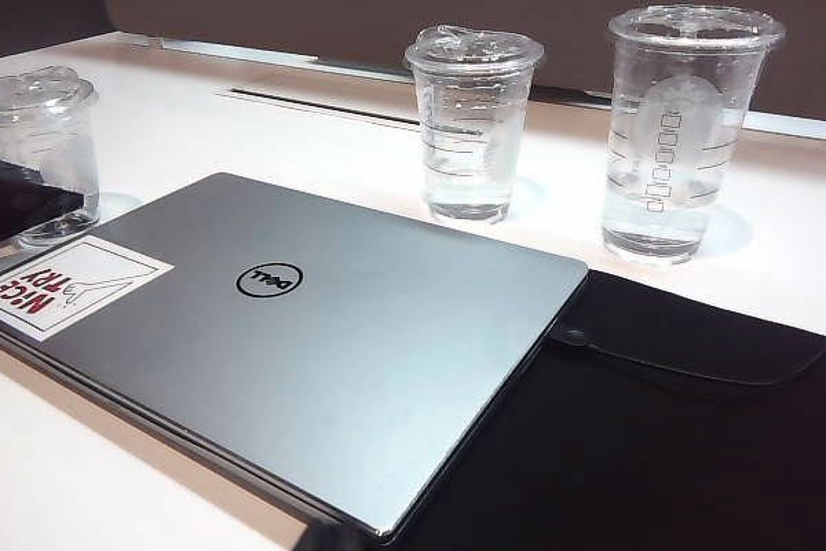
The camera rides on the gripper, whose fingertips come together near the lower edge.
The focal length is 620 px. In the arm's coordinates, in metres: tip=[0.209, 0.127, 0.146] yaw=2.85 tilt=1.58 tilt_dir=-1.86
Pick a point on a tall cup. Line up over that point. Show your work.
Tall cup: pixel (682, 128)
Going straight down, the gripper lands: below the picture
Offset right in the picture ≈ 0.169 m
Offset up in the picture ≈ 0.306 m
Picture right, in the arm's axes = (cos(yaw), sin(yaw)) = (cos(2.85), sin(2.85)) = (-0.958, 0.287)
Picture up, in the arm's axes = (-sin(yaw), cos(yaw)) = (-0.287, -0.958)
Move = offset right · picture right + offset up · picture up = 0.169 · (-0.958, 0.287) + 0.306 · (-0.287, -0.958) = (-0.250, -0.245) m
Target = tip + move = (0.209, 0.127) + (-0.250, -0.245) = (-0.041, -0.118) m
Length of the move = √((-0.250)² + (-0.245)²) = 0.350 m
Already lined up (within 0.02 m)? 0.350 ≥ 0.02, so no
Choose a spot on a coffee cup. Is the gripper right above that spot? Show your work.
Coffee cup: pixel (32, 146)
Going straight down, the gripper lands: below the picture
Offset right in the picture ≈ -0.242 m
Offset up in the picture ≈ 0.352 m
Picture right, in the arm's axes = (cos(yaw), sin(yaw)) = (cos(2.85), sin(2.85)) = (-0.958, 0.287)
Picture up, in the arm's axes = (-sin(yaw), cos(yaw)) = (-0.287, -0.958)
Move = offset right · picture right + offset up · picture up = -0.242 · (-0.958, 0.287) + 0.352 · (-0.287, -0.958) = (0.131, -0.407) m
Target = tip + move = (0.209, 0.127) + (0.131, -0.407) = (0.340, -0.280) m
Length of the move = √(0.131² + (-0.407)²) = 0.428 m
Lined up (within 0.02 m)? 0.428 ≥ 0.02, so no
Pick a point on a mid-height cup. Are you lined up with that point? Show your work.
Mid-height cup: pixel (471, 120)
Going straight down, the gripper lands: below the picture
Offset right in the picture ≈ 0.054 m
Offset up in the picture ≈ 0.365 m
Picture right, in the arm's axes = (cos(yaw), sin(yaw)) = (cos(2.85), sin(2.85)) = (-0.958, 0.287)
Picture up, in the arm's axes = (-sin(yaw), cos(yaw)) = (-0.287, -0.958)
Move = offset right · picture right + offset up · picture up = 0.054 · (-0.958, 0.287) + 0.365 · (-0.287, -0.958) = (-0.156, -0.334) m
Target = tip + move = (0.209, 0.127) + (-0.156, -0.334) = (0.053, -0.207) m
Length of the move = √((-0.156)² + (-0.334)²) = 0.369 m
Lined up (within 0.02 m)? 0.369 ≥ 0.02, so no
